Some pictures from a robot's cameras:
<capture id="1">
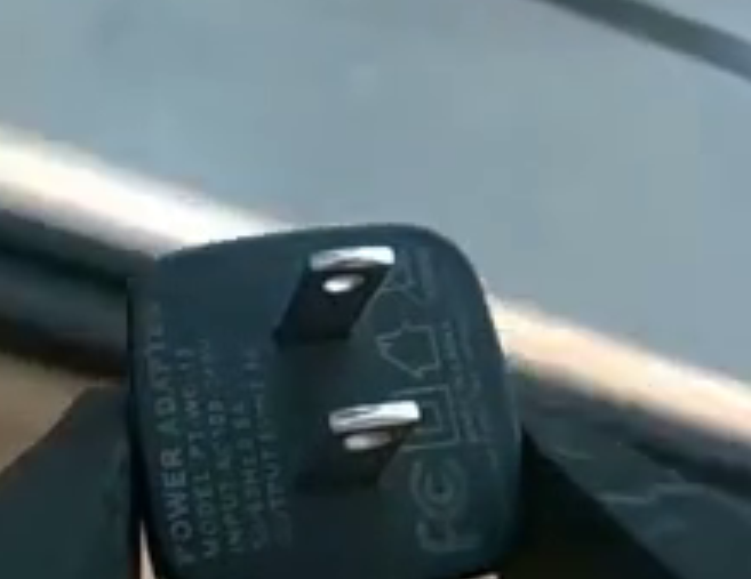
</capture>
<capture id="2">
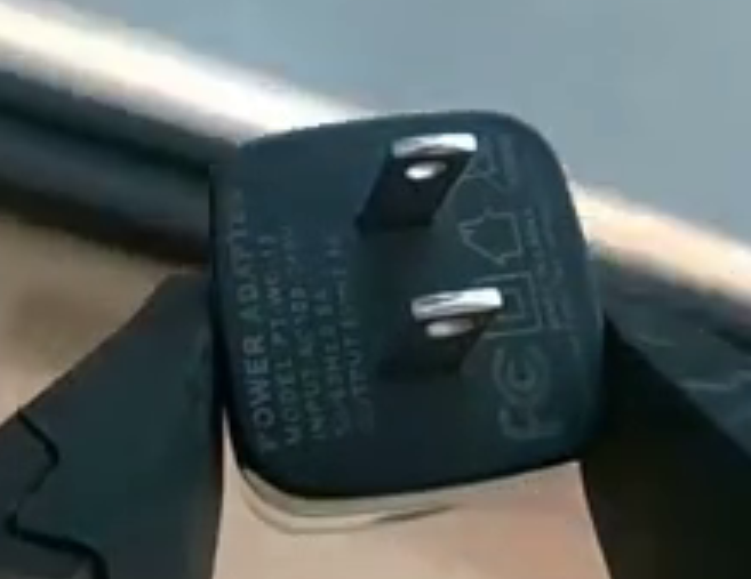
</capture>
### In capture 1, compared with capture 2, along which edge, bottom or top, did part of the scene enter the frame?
Top

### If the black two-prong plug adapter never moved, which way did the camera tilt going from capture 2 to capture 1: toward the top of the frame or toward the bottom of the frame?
Toward the top of the frame

